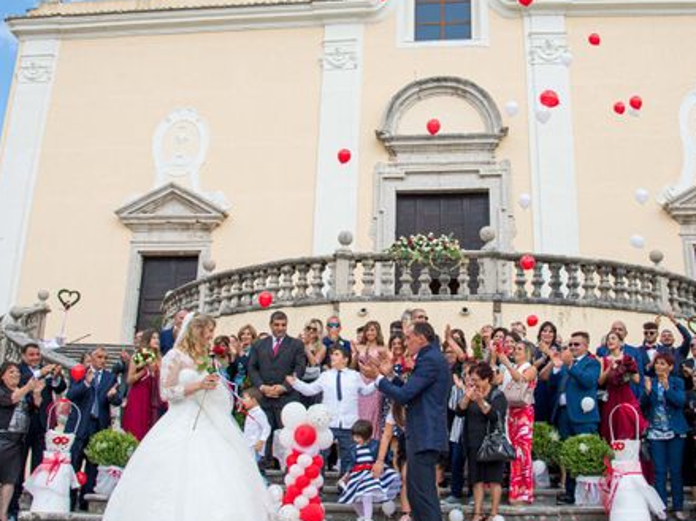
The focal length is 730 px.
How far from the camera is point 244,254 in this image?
638 inches

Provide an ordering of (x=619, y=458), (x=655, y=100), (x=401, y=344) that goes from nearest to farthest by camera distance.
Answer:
(x=619, y=458) < (x=401, y=344) < (x=655, y=100)

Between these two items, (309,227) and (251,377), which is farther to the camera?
(309,227)

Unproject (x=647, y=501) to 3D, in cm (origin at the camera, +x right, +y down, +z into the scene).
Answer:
(253, 203, 610)

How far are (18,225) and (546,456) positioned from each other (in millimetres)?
14065

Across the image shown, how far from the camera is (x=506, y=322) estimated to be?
10813 mm

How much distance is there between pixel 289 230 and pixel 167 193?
2928 mm

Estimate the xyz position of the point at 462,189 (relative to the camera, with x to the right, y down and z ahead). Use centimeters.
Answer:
(248, -155, 1580)

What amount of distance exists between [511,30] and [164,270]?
31.6 feet

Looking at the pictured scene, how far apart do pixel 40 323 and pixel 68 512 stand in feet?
29.9

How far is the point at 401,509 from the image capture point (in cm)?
632

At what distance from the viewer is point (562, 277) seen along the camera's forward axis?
11708 millimetres

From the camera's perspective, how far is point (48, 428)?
7312mm

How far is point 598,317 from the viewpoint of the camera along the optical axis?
1101cm

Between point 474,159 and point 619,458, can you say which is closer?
point 619,458

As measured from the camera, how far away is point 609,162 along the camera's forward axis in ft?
50.9

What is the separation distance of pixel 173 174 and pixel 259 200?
215 centimetres

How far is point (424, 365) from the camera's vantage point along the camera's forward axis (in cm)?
473

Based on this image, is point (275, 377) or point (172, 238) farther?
point (172, 238)

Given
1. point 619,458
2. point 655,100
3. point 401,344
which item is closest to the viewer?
point 619,458

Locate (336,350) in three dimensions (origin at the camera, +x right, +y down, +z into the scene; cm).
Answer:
(-10, 89, 729)

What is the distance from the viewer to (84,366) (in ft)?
27.1

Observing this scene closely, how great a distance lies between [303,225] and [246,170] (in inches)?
77.4
